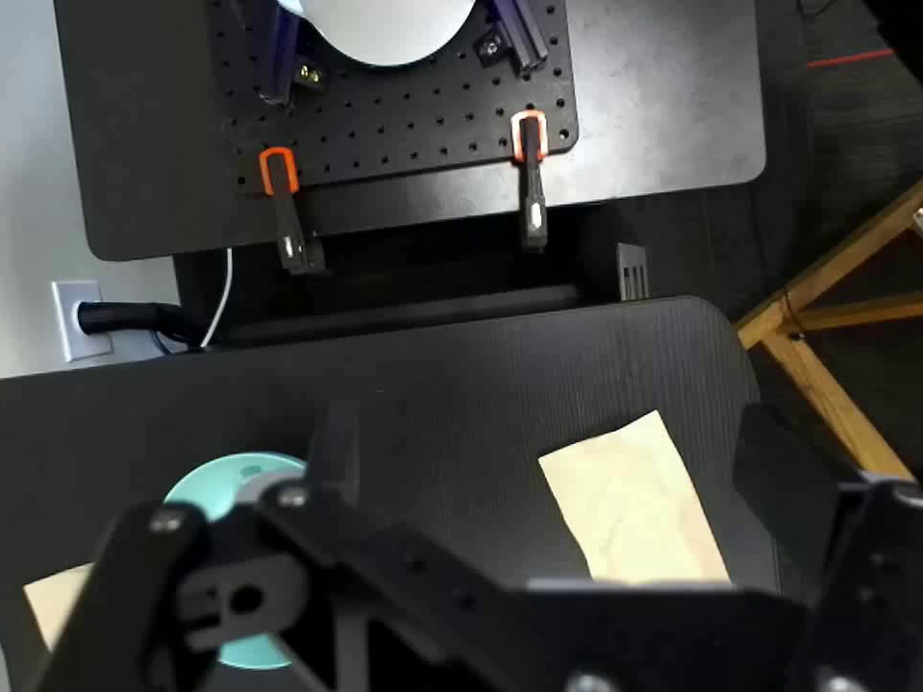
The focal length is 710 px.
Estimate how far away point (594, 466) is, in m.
0.59
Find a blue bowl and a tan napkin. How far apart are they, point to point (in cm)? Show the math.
Blue bowl: pixel (208, 488), depth ≈ 60.0 cm
Tan napkin: pixel (618, 477), depth ≈ 58.8 cm
Gap in the image plane ≈ 34.6 cm
Depth gap = 60.0 - 58.8 = 1.2 cm
Straight-line distance = sqrt(gap in the image plane^2 + depth gap^2) = sqrt(34.6^2 + 1.2^2) = 34.6 cm
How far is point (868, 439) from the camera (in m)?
1.40
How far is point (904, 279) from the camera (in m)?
1.35
